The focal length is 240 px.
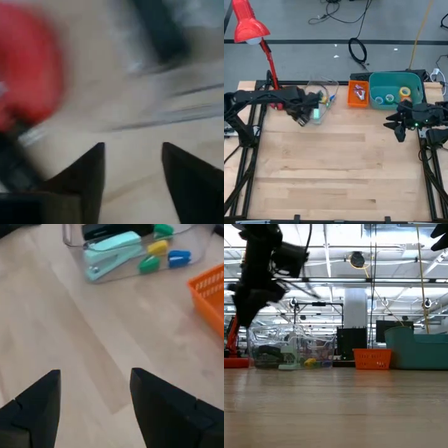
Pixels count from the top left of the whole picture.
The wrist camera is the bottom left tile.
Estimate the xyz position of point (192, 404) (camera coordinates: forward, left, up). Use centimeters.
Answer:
(7.4, -2.3, -2.0)

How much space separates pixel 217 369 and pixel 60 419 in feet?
0.792

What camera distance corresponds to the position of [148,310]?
0.438 m

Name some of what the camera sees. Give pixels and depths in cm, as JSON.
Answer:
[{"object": "mint-green stapler", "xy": [112, 249], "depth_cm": 46.0}]

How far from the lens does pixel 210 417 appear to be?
6.7 cm

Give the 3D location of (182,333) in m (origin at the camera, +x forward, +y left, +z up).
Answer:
(0.407, -0.109, 0.004)

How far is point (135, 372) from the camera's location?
0.103 m

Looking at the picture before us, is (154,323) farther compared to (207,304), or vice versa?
(154,323)

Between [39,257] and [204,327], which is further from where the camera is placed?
[39,257]

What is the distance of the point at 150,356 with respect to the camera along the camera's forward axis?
39.5 centimetres

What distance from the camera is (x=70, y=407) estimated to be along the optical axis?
371 millimetres

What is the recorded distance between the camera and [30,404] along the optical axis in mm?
67

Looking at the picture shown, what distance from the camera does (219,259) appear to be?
0.470 meters

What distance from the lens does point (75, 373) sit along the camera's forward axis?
1.308 feet

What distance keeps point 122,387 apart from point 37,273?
0.329 meters

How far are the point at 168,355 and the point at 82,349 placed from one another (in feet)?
0.458

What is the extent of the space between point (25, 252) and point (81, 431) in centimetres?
44.9

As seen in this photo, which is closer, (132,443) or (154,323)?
(132,443)
